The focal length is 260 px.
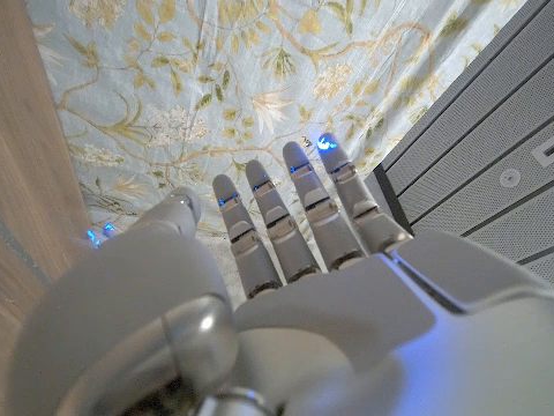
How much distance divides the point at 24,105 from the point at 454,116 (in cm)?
166.5

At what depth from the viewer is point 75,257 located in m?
0.715

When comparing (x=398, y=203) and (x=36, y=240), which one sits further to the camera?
(x=398, y=203)

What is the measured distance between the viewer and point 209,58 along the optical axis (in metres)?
0.496

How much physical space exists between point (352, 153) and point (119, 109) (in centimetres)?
59.0

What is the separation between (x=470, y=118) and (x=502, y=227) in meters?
0.515

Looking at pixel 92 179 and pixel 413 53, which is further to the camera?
pixel 92 179

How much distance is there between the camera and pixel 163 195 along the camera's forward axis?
0.792 m

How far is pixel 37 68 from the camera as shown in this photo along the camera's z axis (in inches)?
17.64

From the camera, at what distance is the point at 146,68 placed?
495 millimetres

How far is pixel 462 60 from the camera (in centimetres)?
56.5

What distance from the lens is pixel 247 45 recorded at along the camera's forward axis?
1.599 feet

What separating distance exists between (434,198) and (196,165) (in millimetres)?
1391

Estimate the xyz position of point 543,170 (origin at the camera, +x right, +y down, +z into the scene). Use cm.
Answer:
(109.3, -14.1, 102.1)

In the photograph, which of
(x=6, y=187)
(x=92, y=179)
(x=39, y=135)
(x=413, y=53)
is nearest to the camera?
(x=6, y=187)

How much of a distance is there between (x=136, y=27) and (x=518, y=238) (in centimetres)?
154.4

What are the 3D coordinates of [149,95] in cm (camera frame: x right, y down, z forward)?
(-25.9, -21.0, 53.8)

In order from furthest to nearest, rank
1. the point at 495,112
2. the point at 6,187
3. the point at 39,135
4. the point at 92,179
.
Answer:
the point at 495,112
the point at 92,179
the point at 39,135
the point at 6,187

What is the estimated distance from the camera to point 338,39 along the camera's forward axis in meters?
0.501

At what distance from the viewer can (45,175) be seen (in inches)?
19.74

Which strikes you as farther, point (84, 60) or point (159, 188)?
point (159, 188)

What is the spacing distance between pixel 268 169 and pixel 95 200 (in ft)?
1.674

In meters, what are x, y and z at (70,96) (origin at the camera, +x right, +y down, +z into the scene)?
(-0.399, -0.198, 0.518)
